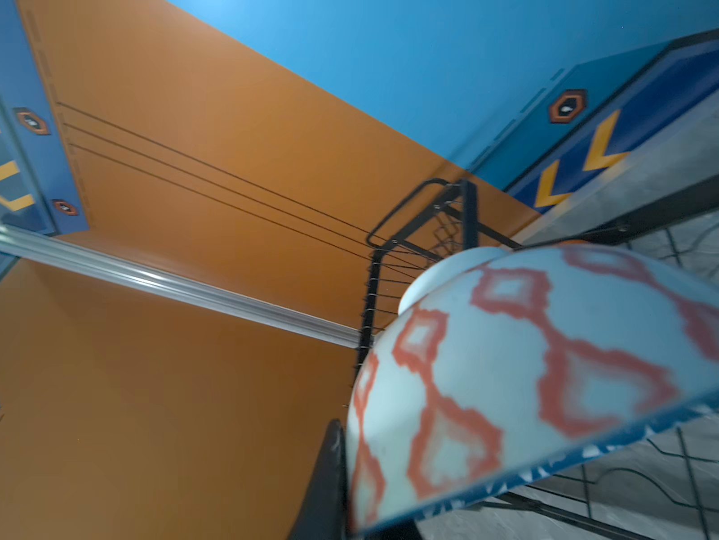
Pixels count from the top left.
What's the distance from my viewpoint to the spot at pixel (x=703, y=143)? Reply in plain English.
Around 346 millimetres.

Find the depth of the spot at pixel (x=249, y=232). Reply in plain English.
About 630 millimetres.

The spot at pixel (x=380, y=227) — depth? Reply in plain English.
I'd say 594 millimetres.

What depth would a depth sensor at the camera report for the spot at pixel (x=202, y=345)? Reply in plain English.
767 millimetres, roughly.

Straight-line distance, the spot at pixel (x=73, y=105) to the spot at pixel (x=70, y=496)? Reply in plain English.
Estimated: 634 millimetres.

